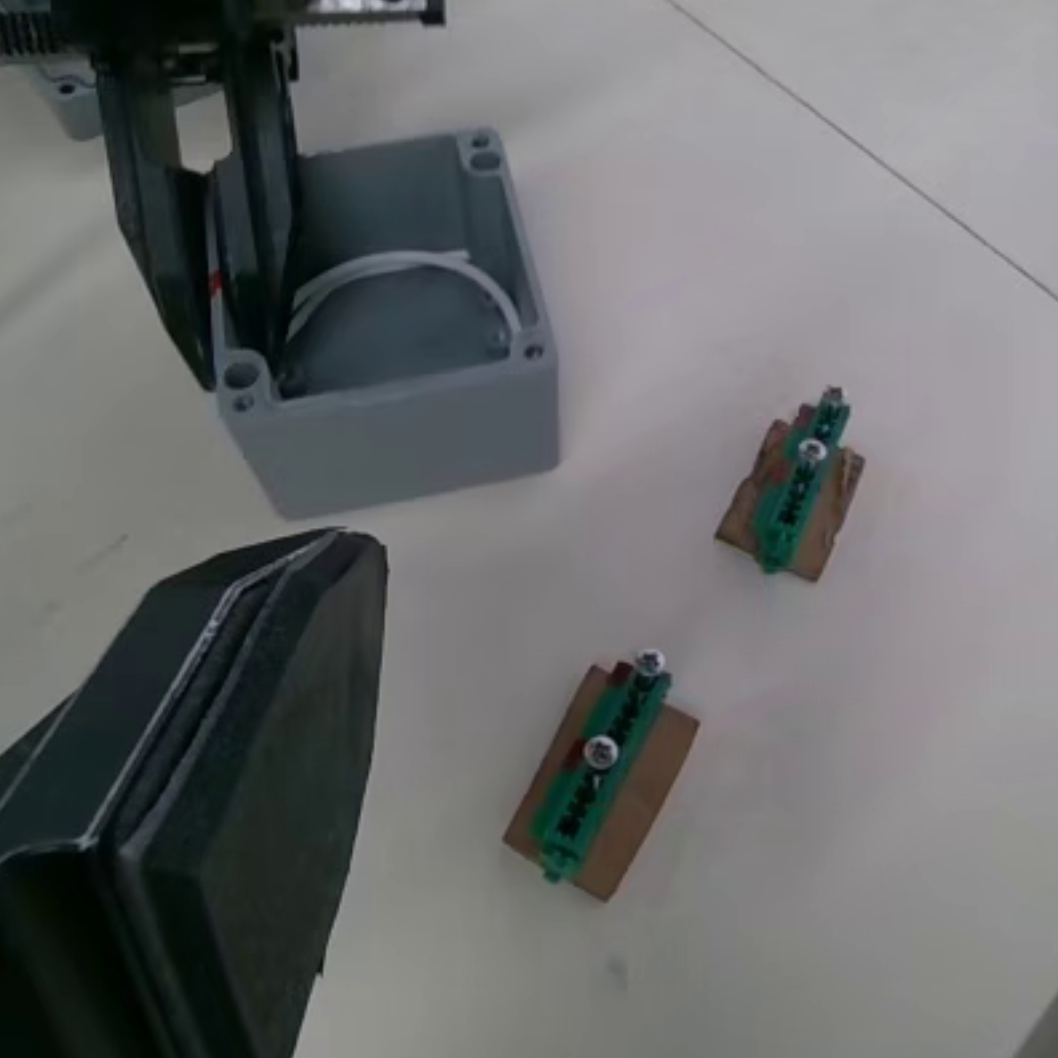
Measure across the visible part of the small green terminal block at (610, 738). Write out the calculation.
Physical size ~ 4.6 cm
Opposite edges: (544, 869), (655, 652)
Apparent size = sqrt((655 - 544)**2 + (869 - 652)**2) = 244 px
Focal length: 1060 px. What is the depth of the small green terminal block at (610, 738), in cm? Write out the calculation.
Distance from the camera = focal length * physical size / apparent size = 1060 * 4.6 / 244 = 20.0 cm
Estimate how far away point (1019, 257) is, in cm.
30.9
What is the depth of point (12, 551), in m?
0.230
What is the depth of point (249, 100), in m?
0.213
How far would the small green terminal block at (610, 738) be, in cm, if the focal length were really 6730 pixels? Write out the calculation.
Distance from the camera = focal length * physical size / apparent size = 6730 * 4.6 / 244 = 126.9 cm
